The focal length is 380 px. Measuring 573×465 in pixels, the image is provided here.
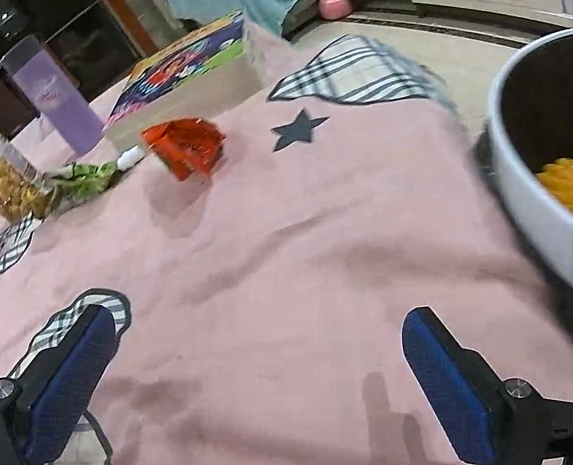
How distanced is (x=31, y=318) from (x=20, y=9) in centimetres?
343.1

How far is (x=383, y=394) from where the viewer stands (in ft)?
0.44

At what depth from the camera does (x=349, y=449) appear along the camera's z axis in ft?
0.41

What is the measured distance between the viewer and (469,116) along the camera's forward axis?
92.4cm

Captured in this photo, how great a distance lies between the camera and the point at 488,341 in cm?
12.6

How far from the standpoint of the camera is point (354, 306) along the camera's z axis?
6.53 inches

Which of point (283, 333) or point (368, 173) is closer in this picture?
point (283, 333)

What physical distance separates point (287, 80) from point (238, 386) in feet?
0.89

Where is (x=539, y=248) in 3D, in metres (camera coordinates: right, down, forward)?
(0.102, 0.008, 0.130)

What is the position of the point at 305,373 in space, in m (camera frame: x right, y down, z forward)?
(0.009, 0.060, 0.155)

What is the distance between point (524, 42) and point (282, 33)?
3.795 ft

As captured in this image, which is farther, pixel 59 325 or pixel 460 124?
pixel 59 325

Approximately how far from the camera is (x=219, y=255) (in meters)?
0.23

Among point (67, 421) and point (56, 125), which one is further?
point (56, 125)

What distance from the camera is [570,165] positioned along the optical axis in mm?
160

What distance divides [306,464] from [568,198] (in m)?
0.17

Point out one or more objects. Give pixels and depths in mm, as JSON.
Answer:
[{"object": "bin", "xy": [552, 224], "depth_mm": 114}]

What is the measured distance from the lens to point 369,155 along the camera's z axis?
0.22m
